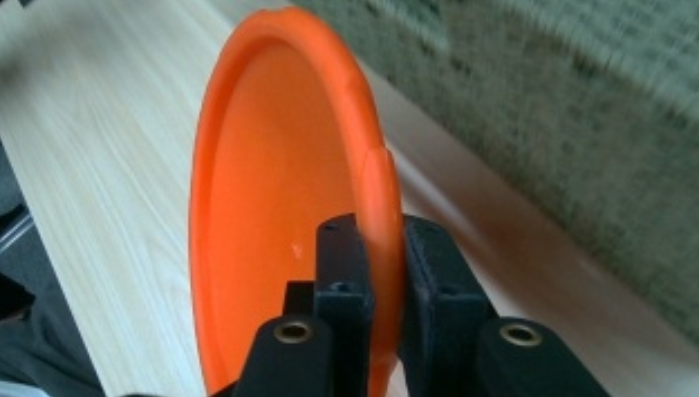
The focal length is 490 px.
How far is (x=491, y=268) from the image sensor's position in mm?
237

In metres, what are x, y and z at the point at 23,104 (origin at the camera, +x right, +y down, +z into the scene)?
(-0.284, -0.082, 0.413)

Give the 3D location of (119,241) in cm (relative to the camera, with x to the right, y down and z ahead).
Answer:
(-15.4, 2.9, 31.8)

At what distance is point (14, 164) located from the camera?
1.265 feet

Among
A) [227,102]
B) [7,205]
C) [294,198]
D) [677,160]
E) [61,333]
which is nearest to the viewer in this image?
[677,160]

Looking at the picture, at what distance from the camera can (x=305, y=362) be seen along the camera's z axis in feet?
0.20

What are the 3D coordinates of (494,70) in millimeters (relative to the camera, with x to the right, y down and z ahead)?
(53, -47, 182)

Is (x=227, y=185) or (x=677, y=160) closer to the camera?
(x=677, y=160)

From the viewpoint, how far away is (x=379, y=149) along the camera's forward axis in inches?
3.65

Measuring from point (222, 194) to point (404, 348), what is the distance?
166 millimetres

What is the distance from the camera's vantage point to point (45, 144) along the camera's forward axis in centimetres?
38.2

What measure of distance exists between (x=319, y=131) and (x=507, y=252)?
0.394ft

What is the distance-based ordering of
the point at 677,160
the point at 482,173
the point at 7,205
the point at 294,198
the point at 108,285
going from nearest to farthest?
the point at 677,160
the point at 294,198
the point at 482,173
the point at 108,285
the point at 7,205

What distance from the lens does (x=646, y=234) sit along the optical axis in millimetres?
173

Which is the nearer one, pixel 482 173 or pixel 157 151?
pixel 482 173

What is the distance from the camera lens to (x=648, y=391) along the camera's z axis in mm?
199

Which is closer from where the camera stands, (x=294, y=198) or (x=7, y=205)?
(x=294, y=198)

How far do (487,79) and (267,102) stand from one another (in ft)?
0.28

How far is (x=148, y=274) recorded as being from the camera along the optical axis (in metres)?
0.30

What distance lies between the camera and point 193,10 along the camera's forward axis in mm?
386

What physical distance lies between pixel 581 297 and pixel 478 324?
17.0cm

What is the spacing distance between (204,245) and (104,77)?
22.9 centimetres

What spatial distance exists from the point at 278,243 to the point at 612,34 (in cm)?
13.5
